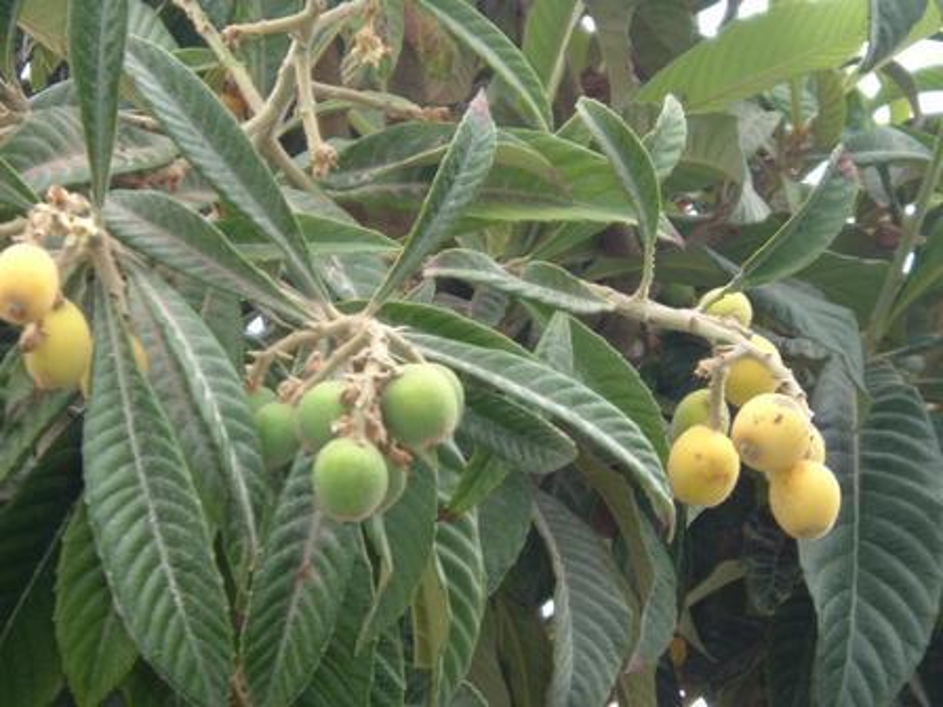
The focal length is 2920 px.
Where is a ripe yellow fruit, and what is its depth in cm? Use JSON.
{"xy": [59, 348], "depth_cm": 119.1}
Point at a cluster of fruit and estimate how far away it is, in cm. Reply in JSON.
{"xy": [754, 442], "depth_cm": 133.1}
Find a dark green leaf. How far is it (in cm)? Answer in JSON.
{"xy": [205, 409], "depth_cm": 119.1}
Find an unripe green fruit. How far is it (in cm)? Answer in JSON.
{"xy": [419, 407], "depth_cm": 116.1}
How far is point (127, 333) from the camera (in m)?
1.229
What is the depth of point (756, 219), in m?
1.784
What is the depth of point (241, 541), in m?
1.228
